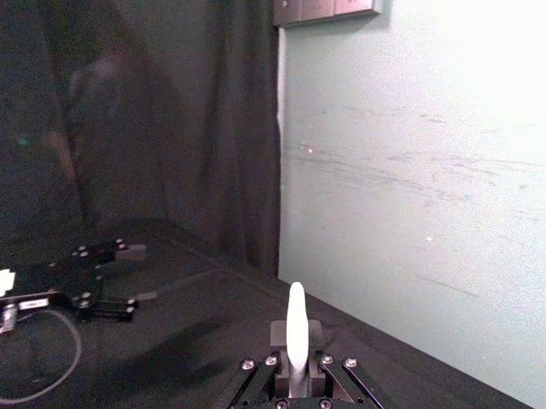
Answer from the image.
Point (240, 73) lies at roughly 828 millimeters from the camera.
Of point (72, 69) and point (457, 394), nearest the camera position is point (457, 394).
The z-distance from the camera to point (411, 243) is 729 millimeters.
